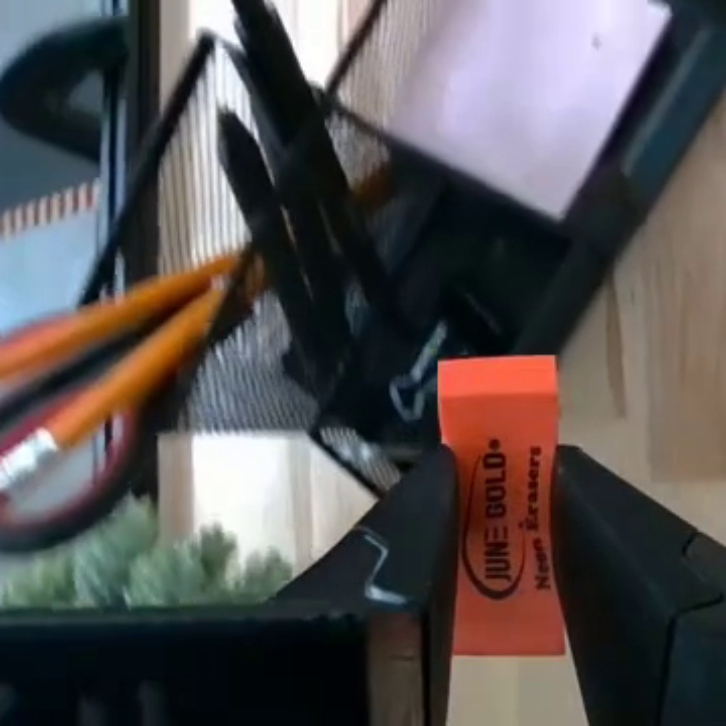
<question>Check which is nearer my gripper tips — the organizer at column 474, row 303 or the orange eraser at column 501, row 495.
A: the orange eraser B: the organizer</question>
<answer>A</answer>
